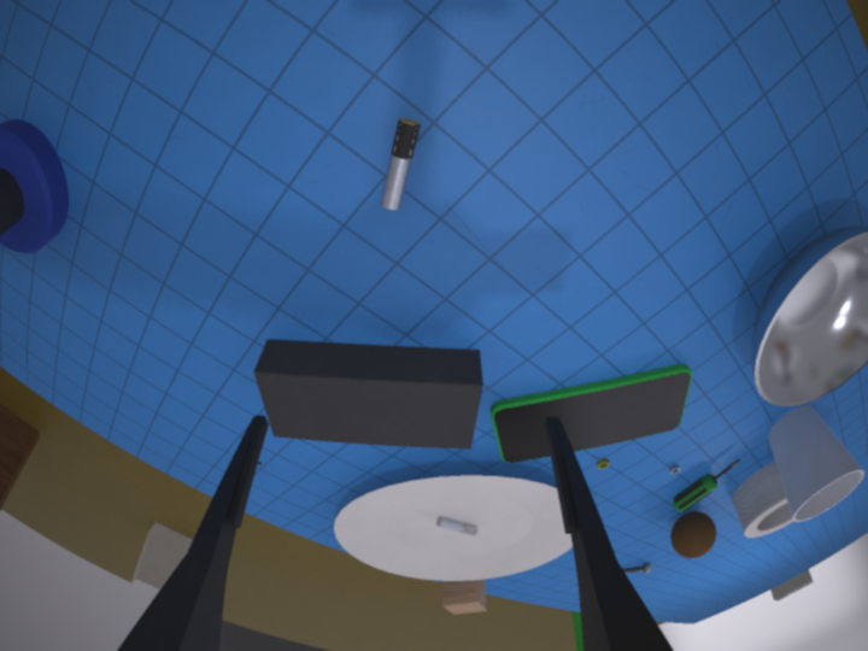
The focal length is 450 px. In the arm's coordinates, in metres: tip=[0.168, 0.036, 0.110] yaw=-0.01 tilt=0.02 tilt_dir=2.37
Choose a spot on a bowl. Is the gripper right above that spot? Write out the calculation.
Bowl: pixel (814, 320)
Going straight down, the gripper lands at: (417, 243)
Offset right in the picture ≈ 0.299 m
Offset up in the picture ≈ -0.045 m
Picture right, in the arm's axes = (cos(yaw), sin(yaw)) = (cos(-0.01), sin(-0.01)) = (1.000, -0.010)
Picture up, in the arm's axes = (-sin(yaw), cos(yaw)) = (0.010, 1.000)
Move = offset right * picture right + offset up * picture up = 0.299 * (1.000, -0.010) + (-0.045) * (0.010, 1.000) = (0.299, -0.048) m
Goal = tip + move = (0.168, 0.036) + (0.299, -0.048) = (0.467, -0.012) m
Distance to move = sqrt(0.299^2 + (-0.048)^2) = 0.303 m
Lined up (within 0.02 m)? 0.303 >= 0.02, so no
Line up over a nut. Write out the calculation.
Nut: pixel (603, 463)
Going straight down, the gripper lands at: (417, 243)
Offset right in the picture ≈ 0.154 m
Offset up in the picture ≈ -0.202 m
Picture right, in the arm's axes = (cos(yaw), sin(yaw)) = (cos(-0.01), sin(-0.01)) = (1.000, -0.010)
Picture up, in the arm's axes = (-sin(yaw), cos(yaw)) = (0.010, 1.000)
Move = offset right * picture right + offset up * picture up = 0.154 * (1.000, -0.010) + (-0.202) * (0.010, 1.000) = (0.152, -0.204) m
Goal = tip + move = (0.168, 0.036) + (0.152, -0.204) = (0.320, -0.168) m
Distance to move = sqrt(0.152^2 + (-0.204)^2) = 0.254 m
Lined up before moving (within 0.02 m)? 0.254 >= 0.02, so no
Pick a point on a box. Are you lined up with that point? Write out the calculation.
Box: pixel (370, 393)
Going straight down, the gripper lands at: (417, 243)
Offset right in the picture ≈ -0.028 m
Offset up in the picture ≈ -0.081 m
Picture right, in the arm's axes = (cos(yaw), sin(yaw)) = (cos(-0.01), sin(-0.01)) = (1.000, -0.010)
Picture up, in the arm's axes = (-sin(yaw), cos(yaw)) = (0.010, 1.000)
Move = offset right * picture right + offset up * picture up = -0.028 * (1.000, -0.010) + (-0.081) * (0.010, 1.000) = (-0.029, -0.081) m
Goal = tip + move = (0.168, 0.036) + (-0.029, -0.081) = (0.139, -0.045) m
Distance to move = sqrt((-0.029)^2 + (-0.081)^2) = 0.086 m
Lined up (within 0.02 m)? 0.086 >= 0.02, so no
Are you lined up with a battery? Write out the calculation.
Battery: pixel (399, 163)
Going straight down, the gripper lands at: (417, 243)
Offset right in the picture ≈ -0.007 m
Offset up in the picture ≈ 0.048 m
Picture right, in the arm's axes = (cos(yaw), sin(yaw)) = (cos(-0.01), sin(-0.01)) = (1.000, -0.010)
Picture up, in the arm's axes = (-sin(yaw), cos(yaw)) = (0.010, 1.000)
Move = offset right * picture right + offset up * picture up = -0.007 * (1.000, -0.010) + 0.048 * (0.010, 1.000) = (-0.007, 0.048) m
Goal = tip + move = (0.168, 0.036) + (-0.007, 0.048) = (0.161, 0.084) m
Distance to move = sqrt((-0.007)^2 + 0.048^2) = 0.049 m
Lined up (within 0.02 m)? 0.049 >= 0.02, so no
